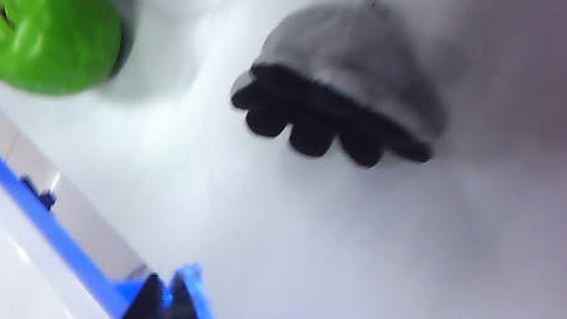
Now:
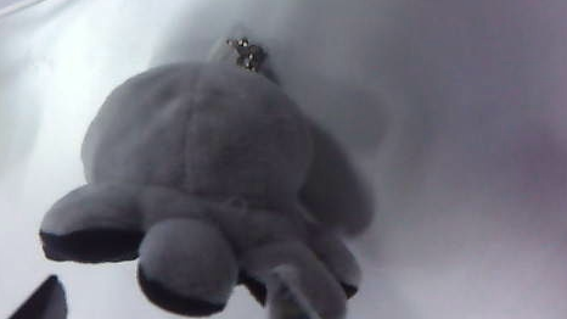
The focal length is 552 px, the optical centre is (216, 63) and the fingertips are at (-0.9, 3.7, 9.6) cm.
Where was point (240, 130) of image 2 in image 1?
[373, 41]
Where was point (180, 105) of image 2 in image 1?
[338, 18]
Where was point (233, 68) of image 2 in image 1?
[369, 12]
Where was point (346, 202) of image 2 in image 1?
[430, 115]
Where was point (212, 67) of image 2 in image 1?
[356, 8]
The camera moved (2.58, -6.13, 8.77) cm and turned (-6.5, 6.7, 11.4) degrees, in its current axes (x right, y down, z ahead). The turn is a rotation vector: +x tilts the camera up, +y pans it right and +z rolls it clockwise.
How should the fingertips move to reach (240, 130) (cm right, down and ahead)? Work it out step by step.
Match in image 1: (373, 41)
Lens distortion: small
With the camera's turn undone = (373, 41) rotated by (6.5, -6.7, -11.4) degrees = (294, -45)
Parallax in y = -45 - 130 = -175 px
Pixels from centre = -45 - 63 = -108 px
Depth = (focal length × move down - pixels from centre × move ahead) / parallax = (552 × (-6.13) - (-108) × 8.77) / (-175) = (-3383.76 - (-947.16)) / (-175) = -2436.6 / (-175) = 13.9 cm
Right of the camera = (x - centre x) × depth / focal length = (240 - 216) × 13.9 / 552 = 0.6 cm
Down from the camera = (y - centre y) × depth / focal length = (130 - 63) × 13.9 / 552 = 1.7 cm
From the fingertips = (right, down, depth) - fingertips = (0.6, 1.7, 13.9) - (-0.9, 3.7, 9.6) = (1.5, -2.0, 4.3) cm
Between the fingers? no
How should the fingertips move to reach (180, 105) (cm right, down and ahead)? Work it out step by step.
Match in image 1: (338, 18)
Lens distortion: small
With the camera's turn undone = (338, 18) rotated by (6.5, -6.7, -11.4) degrees = (256, -61)
Parallax in y = -61 - 105 = -166 px
Pixels from centre = -61 - 63 = -124 px
Depth = (focal length × move down - pixels from centre × move ahead) / parallax = (552 × (-6.13) - (-124) × 8.77) / (-166) = (-3383.76 - (-1087.48)) / (-166) = -2296.28 / (-166) = 13.8 cm
Right of the camera = (x - centre x) × depth / focal length = (180 - 216) × 13.8 / 552 = -0.9 cm
Down from the camera = (y - centre y) × depth / focal length = (105 - 63) × 13.8 / 552 = 1.1 cm
From the fingertips = (right, down, depth) - fingertips = (-0.9, 1.1, 13.8) - (-0.9, 3.7, 9.6) = (0.0, -2.6, 4.2) cm
Between the fingers? no
